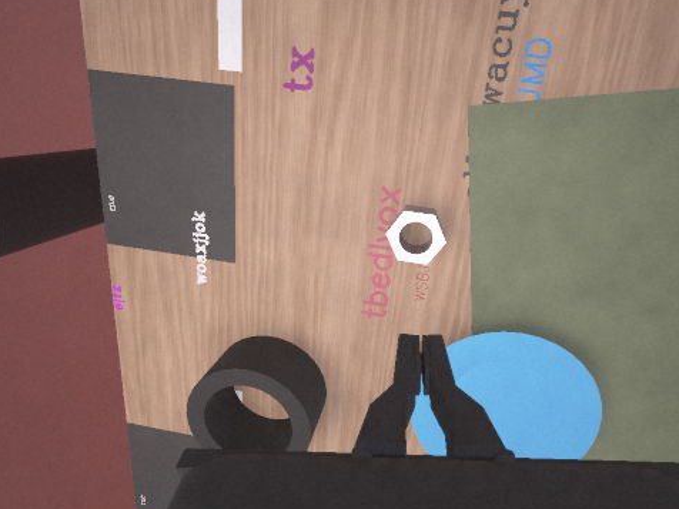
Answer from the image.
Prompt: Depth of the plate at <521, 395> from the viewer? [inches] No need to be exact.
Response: Around 13 in.

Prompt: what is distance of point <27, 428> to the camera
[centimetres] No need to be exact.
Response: Around 192 cm.

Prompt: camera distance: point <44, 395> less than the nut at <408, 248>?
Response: No.

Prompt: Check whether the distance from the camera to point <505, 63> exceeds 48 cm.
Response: No.

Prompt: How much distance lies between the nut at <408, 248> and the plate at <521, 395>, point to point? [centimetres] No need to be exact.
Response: Around 16 cm.

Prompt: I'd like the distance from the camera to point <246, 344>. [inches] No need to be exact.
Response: Around 14 in.

